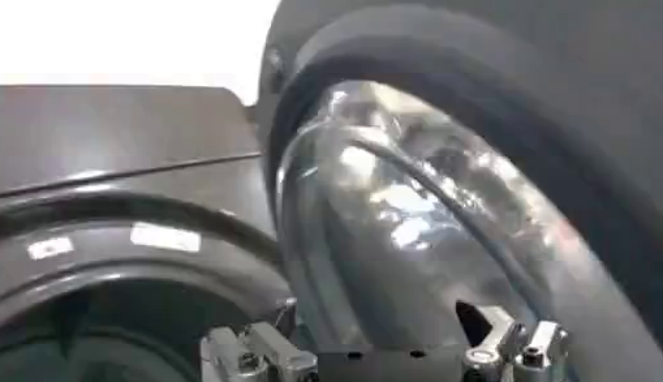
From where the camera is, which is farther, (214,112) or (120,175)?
(214,112)

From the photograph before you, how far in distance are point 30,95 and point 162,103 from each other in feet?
0.506

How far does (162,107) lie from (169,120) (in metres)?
0.022

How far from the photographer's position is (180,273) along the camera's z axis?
50.3 cm

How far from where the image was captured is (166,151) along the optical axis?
0.586m

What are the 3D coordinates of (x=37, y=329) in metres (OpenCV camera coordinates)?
(-0.277, 0.131, 0.414)

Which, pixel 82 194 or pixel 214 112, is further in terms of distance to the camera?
pixel 214 112

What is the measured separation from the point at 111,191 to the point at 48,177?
6.0 cm

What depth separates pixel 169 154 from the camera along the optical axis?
0.588 m

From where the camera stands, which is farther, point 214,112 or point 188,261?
point 214,112

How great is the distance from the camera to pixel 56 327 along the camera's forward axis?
0.430 metres

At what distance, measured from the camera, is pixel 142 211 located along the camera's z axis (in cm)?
51.7

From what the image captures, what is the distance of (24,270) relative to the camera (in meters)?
0.413

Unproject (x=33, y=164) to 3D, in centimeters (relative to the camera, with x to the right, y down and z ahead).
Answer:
(-31.6, -2.7, 47.4)

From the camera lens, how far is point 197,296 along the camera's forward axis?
514mm

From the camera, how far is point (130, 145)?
1.835ft

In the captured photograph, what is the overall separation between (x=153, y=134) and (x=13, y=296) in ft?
0.851

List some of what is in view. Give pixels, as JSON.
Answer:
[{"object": "door", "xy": [438, 231]}]
